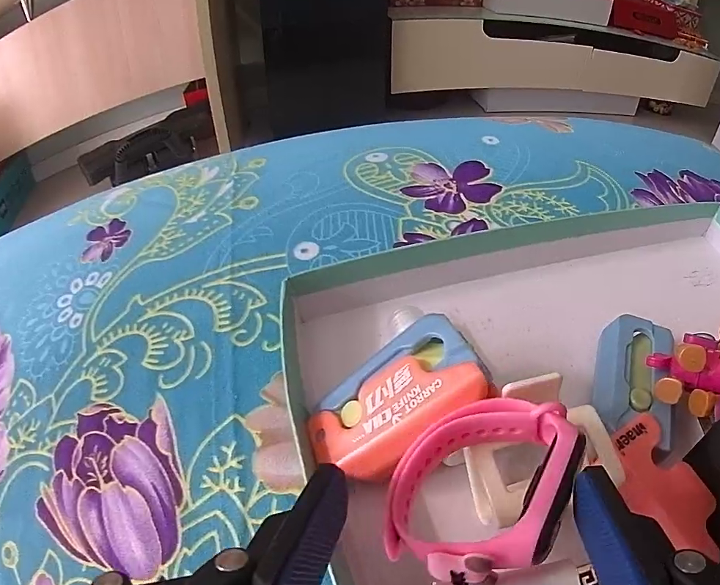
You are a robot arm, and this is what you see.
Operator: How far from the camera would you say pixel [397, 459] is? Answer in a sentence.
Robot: It's about 5.8 inches away.
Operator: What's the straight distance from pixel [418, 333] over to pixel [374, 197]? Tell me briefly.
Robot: Best guess: 5.9 inches.
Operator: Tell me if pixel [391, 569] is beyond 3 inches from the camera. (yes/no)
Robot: yes
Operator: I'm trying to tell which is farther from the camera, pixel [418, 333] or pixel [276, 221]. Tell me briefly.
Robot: Pixel [276, 221].
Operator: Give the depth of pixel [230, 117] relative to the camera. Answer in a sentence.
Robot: It's about 38.9 inches away.
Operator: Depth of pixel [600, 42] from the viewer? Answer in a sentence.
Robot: The depth is 46.1 inches.
